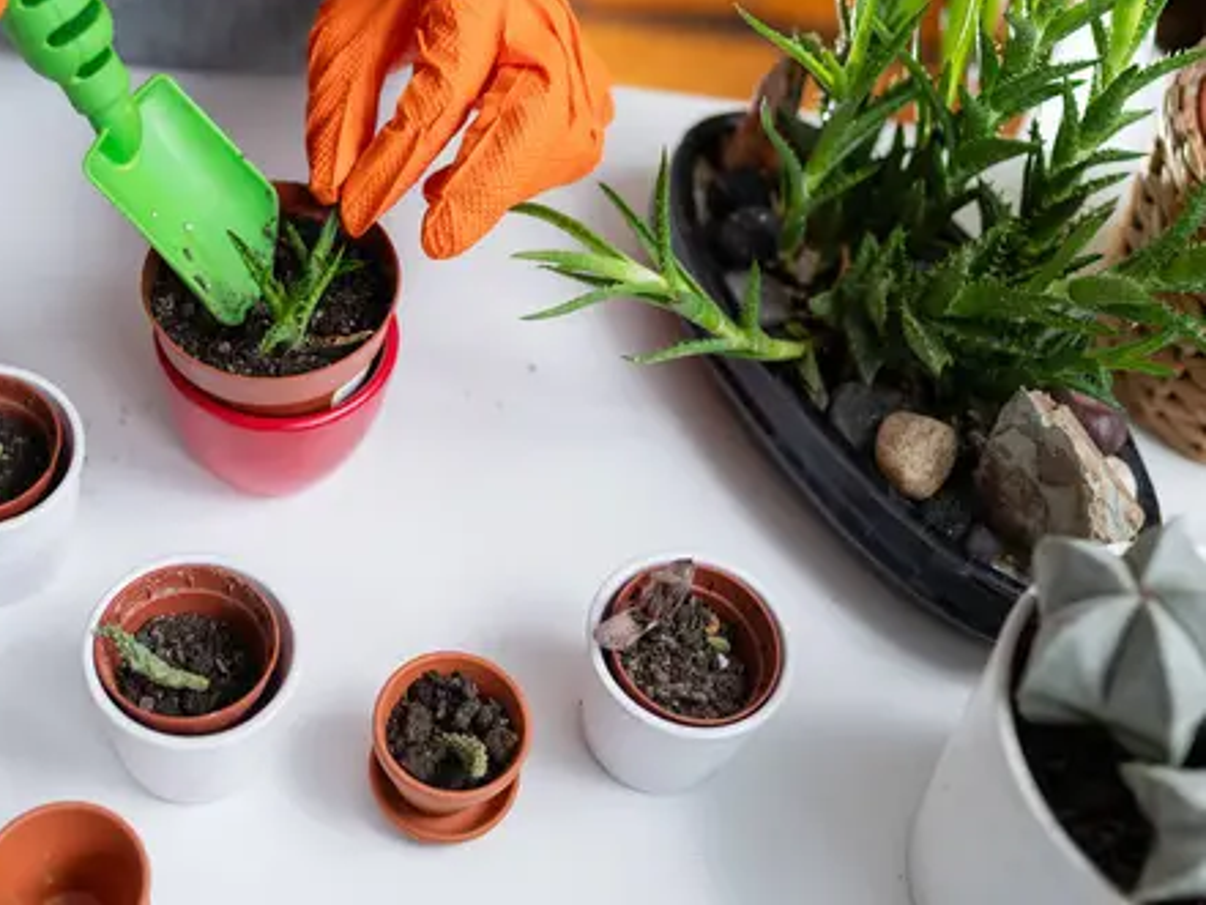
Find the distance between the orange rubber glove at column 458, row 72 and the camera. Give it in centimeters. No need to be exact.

84 centimeters.

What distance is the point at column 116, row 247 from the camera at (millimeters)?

938 millimeters.

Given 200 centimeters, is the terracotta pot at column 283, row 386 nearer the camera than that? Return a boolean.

True

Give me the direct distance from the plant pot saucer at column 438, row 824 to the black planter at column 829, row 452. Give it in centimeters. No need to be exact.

21 centimeters.

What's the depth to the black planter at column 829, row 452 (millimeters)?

847 millimeters.

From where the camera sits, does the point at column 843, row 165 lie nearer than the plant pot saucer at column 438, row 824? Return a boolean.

False

